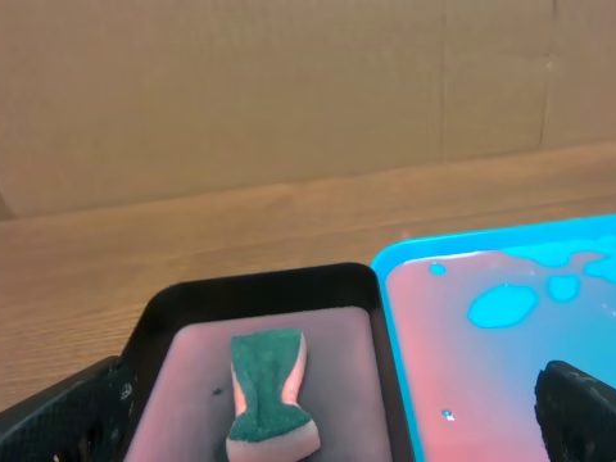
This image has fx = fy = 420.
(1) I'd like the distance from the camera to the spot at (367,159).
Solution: Approximately 24.2 inches
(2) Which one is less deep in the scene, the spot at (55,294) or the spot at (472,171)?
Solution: The spot at (55,294)
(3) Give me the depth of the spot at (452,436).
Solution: Approximately 9.6 inches
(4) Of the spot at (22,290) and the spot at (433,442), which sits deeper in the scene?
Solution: The spot at (22,290)
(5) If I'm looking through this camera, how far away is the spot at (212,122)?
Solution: Approximately 23.5 inches
